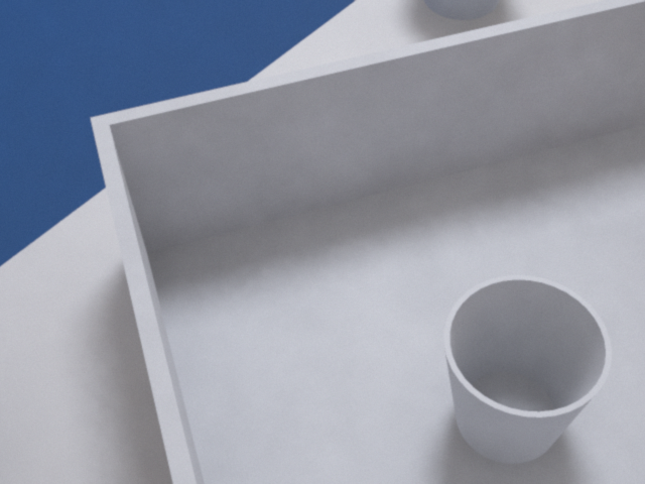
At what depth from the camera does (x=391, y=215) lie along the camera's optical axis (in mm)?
618

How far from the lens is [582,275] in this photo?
0.582 m

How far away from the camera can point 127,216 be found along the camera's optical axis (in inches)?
18.51

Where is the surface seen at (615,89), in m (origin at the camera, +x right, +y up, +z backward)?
(0.200, 0.104, -0.623)

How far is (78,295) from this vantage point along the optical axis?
0.588 m

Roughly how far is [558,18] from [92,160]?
1.913ft

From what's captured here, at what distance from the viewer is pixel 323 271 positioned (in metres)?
0.590

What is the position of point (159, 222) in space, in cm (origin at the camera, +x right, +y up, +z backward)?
(-10.4, 1.2, -58.5)

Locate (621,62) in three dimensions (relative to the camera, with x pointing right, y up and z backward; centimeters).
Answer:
(19.8, 11.9, -60.3)

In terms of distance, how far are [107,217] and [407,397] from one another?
0.243 metres

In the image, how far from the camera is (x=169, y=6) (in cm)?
95.7

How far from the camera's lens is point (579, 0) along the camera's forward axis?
76.0 cm

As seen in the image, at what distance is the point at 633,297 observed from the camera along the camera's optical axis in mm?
570

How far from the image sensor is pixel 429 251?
23.53 inches

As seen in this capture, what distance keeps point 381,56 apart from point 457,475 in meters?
0.244
